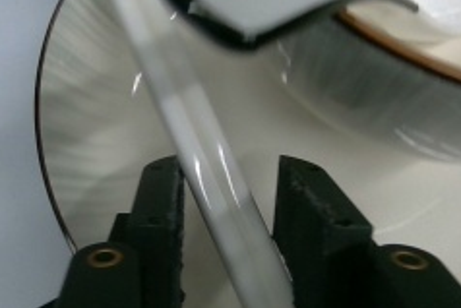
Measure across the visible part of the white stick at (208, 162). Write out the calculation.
True size: about 1.1 cm
Edges: (184, 173), (231, 153)
Size in pixels = sqrt((231 - 184)^2 + (173 - 153)^2) = 51 px
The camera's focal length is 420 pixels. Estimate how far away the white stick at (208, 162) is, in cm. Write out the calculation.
Distance from the camera = focal length * true size / size in pixels = 420 * 1.1 / 51 = 9.1 cm
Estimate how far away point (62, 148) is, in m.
0.112
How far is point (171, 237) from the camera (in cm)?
7.1
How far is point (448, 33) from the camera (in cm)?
12.3
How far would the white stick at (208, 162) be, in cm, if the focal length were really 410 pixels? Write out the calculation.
Distance from the camera = focal length * true size / size in pixels = 410 * 1.1 / 51 = 8.8 cm
